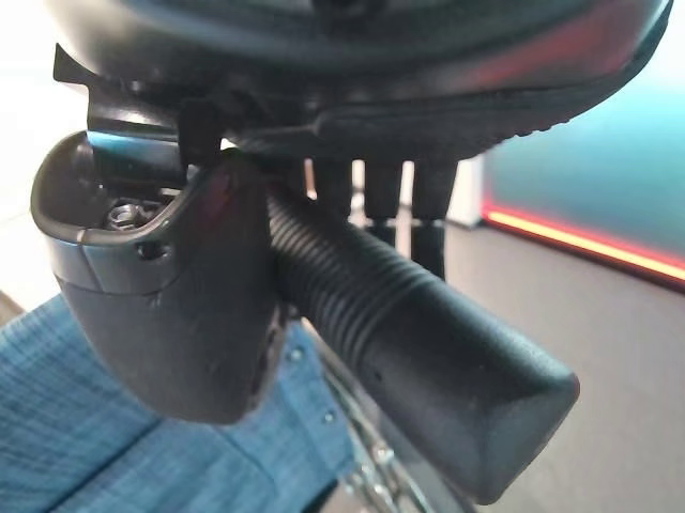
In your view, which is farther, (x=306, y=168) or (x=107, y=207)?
(x=306, y=168)

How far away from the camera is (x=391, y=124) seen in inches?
2.45

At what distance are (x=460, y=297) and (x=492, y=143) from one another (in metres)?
0.037

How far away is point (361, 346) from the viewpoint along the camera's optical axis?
0.233 feet

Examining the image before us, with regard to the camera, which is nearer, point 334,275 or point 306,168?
point 334,275

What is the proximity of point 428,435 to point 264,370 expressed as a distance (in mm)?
50

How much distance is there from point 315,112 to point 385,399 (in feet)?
0.196

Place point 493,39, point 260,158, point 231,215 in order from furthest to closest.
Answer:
point 260,158 → point 231,215 → point 493,39

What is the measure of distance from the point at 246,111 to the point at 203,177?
0.051 feet

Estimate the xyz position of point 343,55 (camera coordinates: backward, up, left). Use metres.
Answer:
(-0.050, 0.033, 0.000)

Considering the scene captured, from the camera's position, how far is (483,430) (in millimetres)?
56

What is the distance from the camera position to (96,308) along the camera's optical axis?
0.065 meters

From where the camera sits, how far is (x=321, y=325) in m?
0.080

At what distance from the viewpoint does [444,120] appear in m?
0.061

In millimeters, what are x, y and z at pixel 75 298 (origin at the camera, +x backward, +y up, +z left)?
(-65, -6, 54)

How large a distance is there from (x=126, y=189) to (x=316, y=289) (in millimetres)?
45

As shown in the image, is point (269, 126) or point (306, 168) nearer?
point (269, 126)

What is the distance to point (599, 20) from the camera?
5.0cm

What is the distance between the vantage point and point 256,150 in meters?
0.084

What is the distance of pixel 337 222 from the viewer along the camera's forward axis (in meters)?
0.089

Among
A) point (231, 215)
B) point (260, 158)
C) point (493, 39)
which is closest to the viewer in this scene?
point (493, 39)

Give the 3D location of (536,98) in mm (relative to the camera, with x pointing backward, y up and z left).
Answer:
(-58, 30, -35)

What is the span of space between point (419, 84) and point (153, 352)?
0.076 metres
